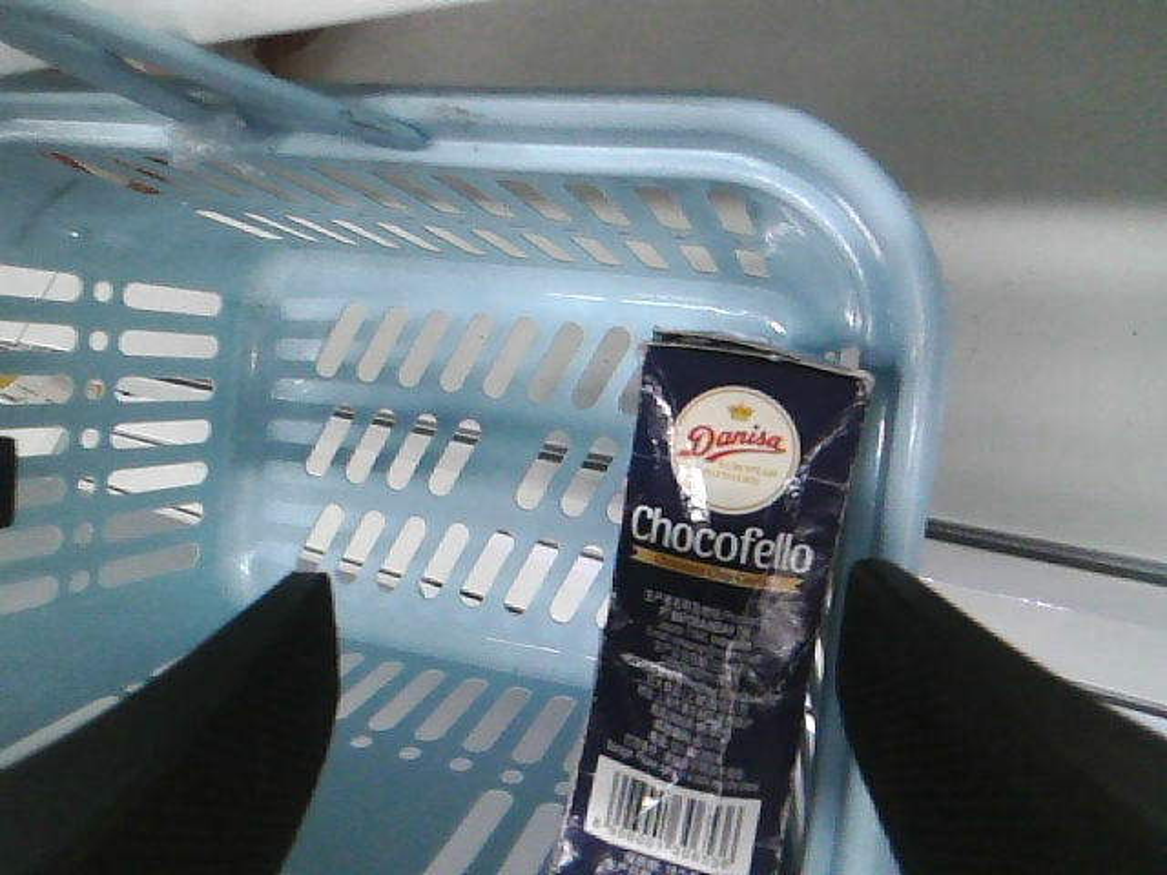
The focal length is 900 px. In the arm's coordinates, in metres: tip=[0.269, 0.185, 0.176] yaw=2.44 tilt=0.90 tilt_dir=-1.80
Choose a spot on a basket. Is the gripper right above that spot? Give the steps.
Basket: pixel (458, 203)
Going straight down, the gripper lands at: (710, 672)
Gap right in the picture ≈ -0.064 m
Gap up in the picture ≈ 0.120 m
Picture right, in the arm's axes = (cos(yaw), sin(yaw)) = (cos(2.44), sin(2.44)) = (-0.764, 0.645)
Picture up, in the arm's axes = (-sin(yaw), cos(yaw)) = (-0.645, -0.764)
Move = gap right × picture right + gap up × picture up = -0.064 × (-0.764, 0.645) + 0.120 × (-0.645, -0.764) = (-0.029, -0.133) m
Goal = tip + move = (0.269, 0.185) + (-0.029, -0.133) = (0.240, 0.052) m
Distance to move = √((-0.029)² + (-0.133)²) = 0.136 m
Lined up (within 0.02 m)? 0.136 ≥ 0.02, so no
